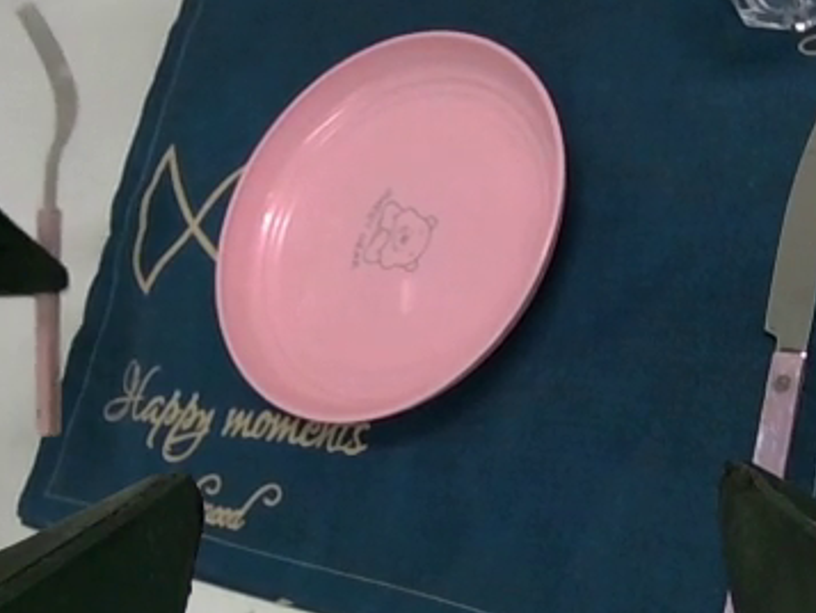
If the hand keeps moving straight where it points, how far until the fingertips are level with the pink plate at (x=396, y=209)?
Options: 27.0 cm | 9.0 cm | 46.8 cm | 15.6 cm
27.0 cm
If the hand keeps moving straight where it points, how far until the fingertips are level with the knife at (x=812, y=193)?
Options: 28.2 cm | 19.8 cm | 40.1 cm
19.8 cm
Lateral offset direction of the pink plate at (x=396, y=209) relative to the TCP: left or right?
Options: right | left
left
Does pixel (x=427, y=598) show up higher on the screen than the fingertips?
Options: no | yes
no
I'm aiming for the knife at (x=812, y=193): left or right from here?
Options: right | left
right
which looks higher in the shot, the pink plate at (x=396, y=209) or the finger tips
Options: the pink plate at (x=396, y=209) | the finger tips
the pink plate at (x=396, y=209)
